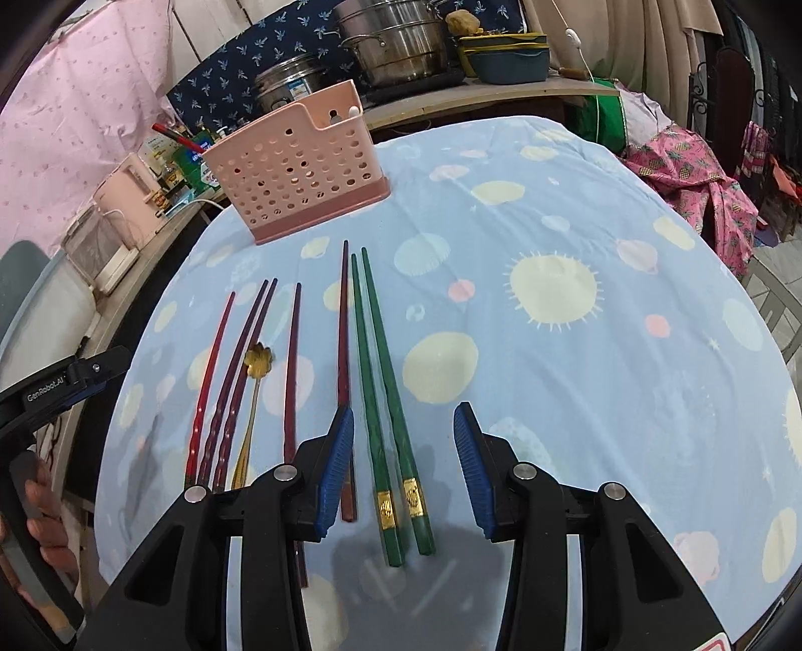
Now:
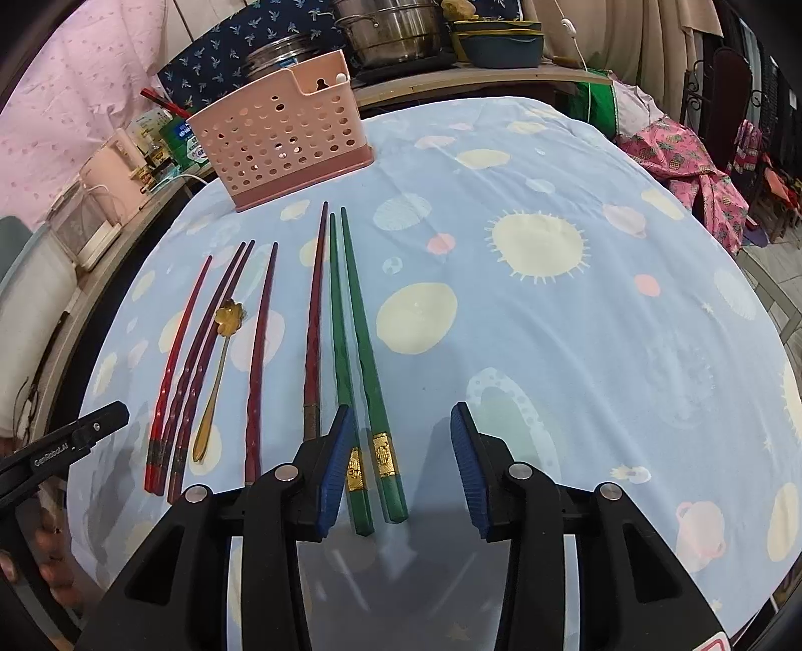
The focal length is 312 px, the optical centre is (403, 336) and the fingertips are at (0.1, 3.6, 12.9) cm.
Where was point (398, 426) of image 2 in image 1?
[426, 471]
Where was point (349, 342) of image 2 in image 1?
[378, 392]
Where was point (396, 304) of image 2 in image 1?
[421, 353]
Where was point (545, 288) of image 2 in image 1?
[560, 335]
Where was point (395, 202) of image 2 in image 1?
[414, 243]
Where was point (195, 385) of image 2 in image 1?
[229, 426]
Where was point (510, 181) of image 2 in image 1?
[526, 218]
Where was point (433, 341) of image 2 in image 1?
[456, 391]
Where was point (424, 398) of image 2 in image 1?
[449, 445]
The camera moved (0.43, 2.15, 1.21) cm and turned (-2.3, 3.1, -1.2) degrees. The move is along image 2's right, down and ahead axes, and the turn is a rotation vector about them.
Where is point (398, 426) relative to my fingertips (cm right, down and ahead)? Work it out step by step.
Match in image 1: (426, 471)
Lens distortion: too large to triangulate
Depth ≈ 13.7 cm
Right of the camera = (x - centre x) * depth / focal length = (398 - 403) * 13.7 / 312 = -0.2 cm
Down from the camera = (y - centre y) * depth / focal length = (426 - 336) * 13.7 / 312 = 4.0 cm
Offset = (right, down, depth) - fingertips = (-0.2, 4.0, 13.7) - (0.1, 3.6, 12.9) = (-0.3, 0.4, 0.8) cm
Between the fingers? maybe
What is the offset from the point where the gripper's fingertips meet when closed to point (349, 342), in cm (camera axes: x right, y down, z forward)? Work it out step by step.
Match in image 1: (378, 392)
Lens distortion: small
Without the rotation = (378, 392) rotated by (2.3, -3.1, 1.2) degrees = (360, 379)
Shift in y = 379 - 342 = 37 px
Pixels from centre = 379 - 336 = 43 px
Depth = (focal length * move down - pixels from centre * move ahead) / shift = (312 * 2.15 - 43 * 1.21) / 37 = (670.8 - 52.03) / 37 = 618.77 / 37 = 16.7 cm
Right of the camera = (x - centre x) * depth / focal length = (349 - 403) * 16.7 / 312 = -2.9 cm
Down from the camera = (y - centre y) * depth / focal length = (342 - 336) * 16.7 / 312 = 0.3 cm
Offset = (right, down, depth) - fingertips = (-2.9, 0.3, 16.7) - (0.1, 3.6, 12.9) = (-3.0, -3.3, 3.8) cm
Between the fingers? no
